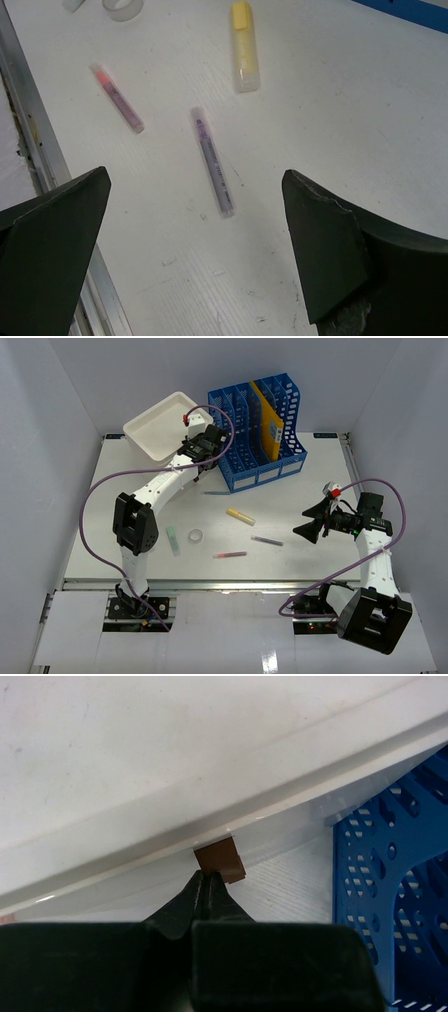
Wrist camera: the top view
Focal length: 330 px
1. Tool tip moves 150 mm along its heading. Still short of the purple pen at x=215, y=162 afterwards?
No.
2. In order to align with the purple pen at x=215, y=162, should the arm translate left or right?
The answer is right.
